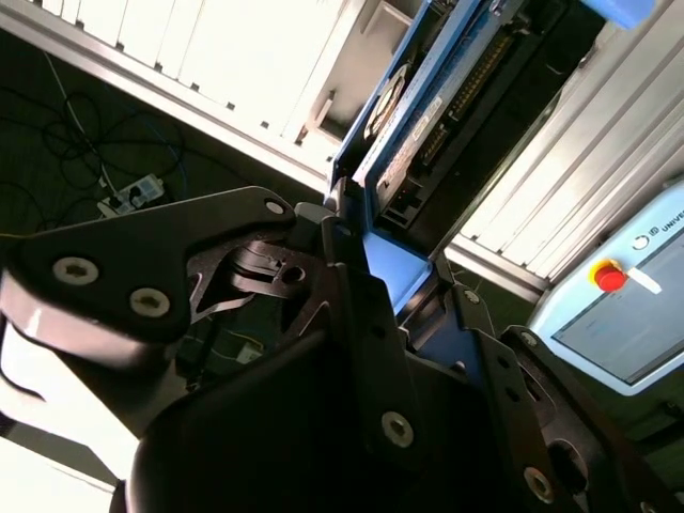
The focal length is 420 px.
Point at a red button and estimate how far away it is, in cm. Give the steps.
Location: (609, 277)
Endpoints: (599, 270), (620, 288)
Size in pixels = sqrt((620 - 599)^2 + (288 - 270)^2) = 28 px
Actual size: about 3.1 cm
Distance = focal length * actual size / size in pixels = 420 * 3.1 / 28 = 46.5 cm
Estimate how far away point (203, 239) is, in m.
0.090
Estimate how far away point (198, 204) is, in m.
0.098
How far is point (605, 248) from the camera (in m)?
0.480
